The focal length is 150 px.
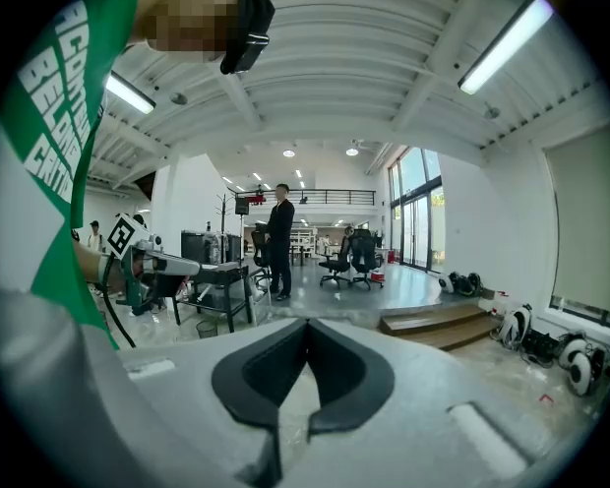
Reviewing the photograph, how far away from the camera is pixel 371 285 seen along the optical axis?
9.065 ft

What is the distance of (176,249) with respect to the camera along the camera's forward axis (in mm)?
2175

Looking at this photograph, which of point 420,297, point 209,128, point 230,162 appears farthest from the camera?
point 230,162

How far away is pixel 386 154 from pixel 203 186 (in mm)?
6483

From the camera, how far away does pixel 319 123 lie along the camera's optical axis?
1615 mm

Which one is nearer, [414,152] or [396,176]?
[414,152]

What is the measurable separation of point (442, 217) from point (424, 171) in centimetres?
161.5

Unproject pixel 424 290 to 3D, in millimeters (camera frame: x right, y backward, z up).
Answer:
(2232, -2255, -882)

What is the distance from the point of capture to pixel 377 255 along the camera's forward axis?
8.823ft

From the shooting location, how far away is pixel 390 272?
3.94 m

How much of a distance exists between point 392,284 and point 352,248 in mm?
1216

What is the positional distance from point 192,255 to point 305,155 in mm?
5793

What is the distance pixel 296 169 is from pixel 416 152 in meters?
4.68

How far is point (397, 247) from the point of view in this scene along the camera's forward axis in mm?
5385

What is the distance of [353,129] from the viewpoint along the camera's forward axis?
158.5 cm

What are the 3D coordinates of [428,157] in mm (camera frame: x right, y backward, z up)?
(3637, -3237, 2564)

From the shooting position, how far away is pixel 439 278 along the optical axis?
84.52 inches

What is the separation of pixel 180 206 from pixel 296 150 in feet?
17.70

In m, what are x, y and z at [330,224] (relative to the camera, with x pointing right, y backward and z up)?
(1.089, -6.365, 0.835)

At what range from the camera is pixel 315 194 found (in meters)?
6.08

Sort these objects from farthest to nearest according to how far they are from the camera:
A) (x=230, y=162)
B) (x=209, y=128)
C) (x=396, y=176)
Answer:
(x=230, y=162), (x=396, y=176), (x=209, y=128)

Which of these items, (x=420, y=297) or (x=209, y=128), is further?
(x=420, y=297)

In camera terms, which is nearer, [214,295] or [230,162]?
[214,295]
